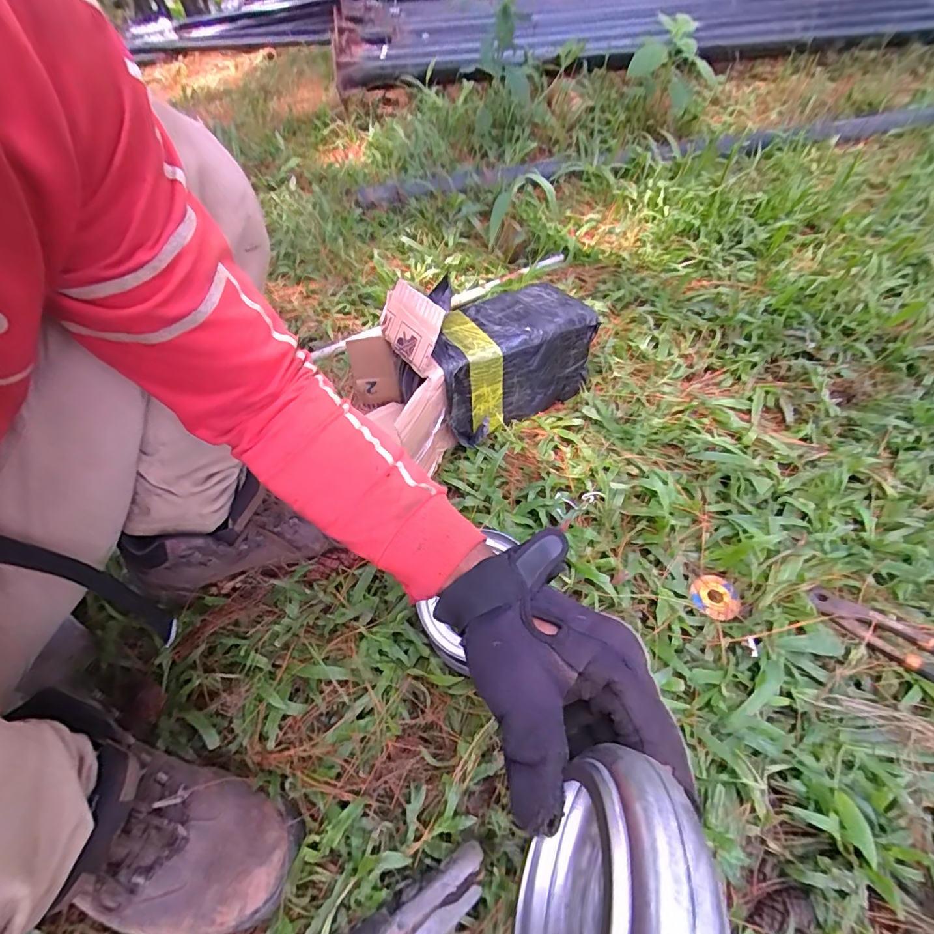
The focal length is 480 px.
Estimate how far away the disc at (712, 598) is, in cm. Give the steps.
Edges: (690, 597), (739, 597)
Real size ≈ 5.4 cm
Apparent size = 739 - 690 = 49 px
Depth = focal length * real size / apparent size = 480 * 5.4 / 49 = 52.9 cm
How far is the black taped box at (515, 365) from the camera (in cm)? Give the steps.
Edges: (445, 380), (599, 326)
Real size ≈ 23.7 cm
Apparent size = sqrt((599 - 445)^2 + (380 - 326)^2) = 163 px
Depth = focal length * real size / apparent size = 480 * 23.7 / 163 = 69.8 cm
